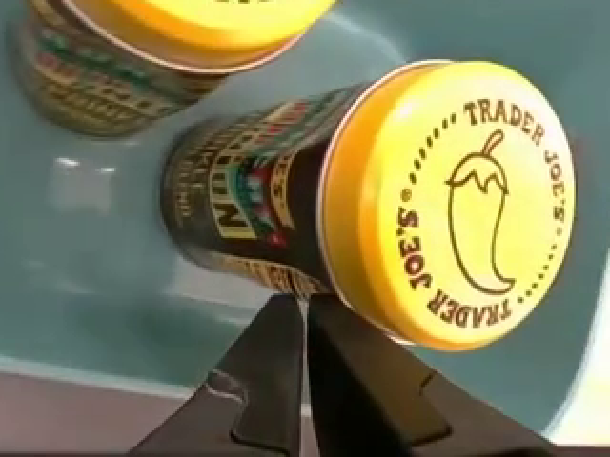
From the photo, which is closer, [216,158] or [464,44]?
[216,158]

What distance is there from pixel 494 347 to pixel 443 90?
0.329ft

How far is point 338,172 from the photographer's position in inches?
3.55

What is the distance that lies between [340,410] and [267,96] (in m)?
0.139

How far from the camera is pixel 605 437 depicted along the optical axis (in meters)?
0.282

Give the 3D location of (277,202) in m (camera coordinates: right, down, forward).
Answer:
(-0.005, -0.005, 0.108)

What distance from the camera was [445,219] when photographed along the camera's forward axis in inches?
3.53

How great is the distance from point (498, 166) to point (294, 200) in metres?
0.032

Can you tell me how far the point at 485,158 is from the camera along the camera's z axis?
3.63 inches

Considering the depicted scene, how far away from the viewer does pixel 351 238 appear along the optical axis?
8.8cm

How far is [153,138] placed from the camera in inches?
7.30

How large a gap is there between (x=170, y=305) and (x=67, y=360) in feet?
0.190

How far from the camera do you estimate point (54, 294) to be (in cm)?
17.3

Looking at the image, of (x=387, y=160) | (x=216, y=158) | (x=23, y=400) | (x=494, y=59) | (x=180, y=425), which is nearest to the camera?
(x=180, y=425)

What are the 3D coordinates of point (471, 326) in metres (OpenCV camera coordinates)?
(0.024, 0.014, 0.093)

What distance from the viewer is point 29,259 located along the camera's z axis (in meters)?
0.171

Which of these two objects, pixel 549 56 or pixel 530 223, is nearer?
pixel 530 223

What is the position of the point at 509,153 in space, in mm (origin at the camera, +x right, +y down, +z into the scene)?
(30, -11, 94)

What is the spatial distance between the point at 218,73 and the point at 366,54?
134 millimetres

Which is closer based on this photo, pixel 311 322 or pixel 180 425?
pixel 180 425

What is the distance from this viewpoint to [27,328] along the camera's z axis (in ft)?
0.477

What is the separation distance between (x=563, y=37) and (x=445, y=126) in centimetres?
11.2

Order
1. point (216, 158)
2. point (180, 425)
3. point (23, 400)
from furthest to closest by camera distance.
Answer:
point (23, 400), point (216, 158), point (180, 425)
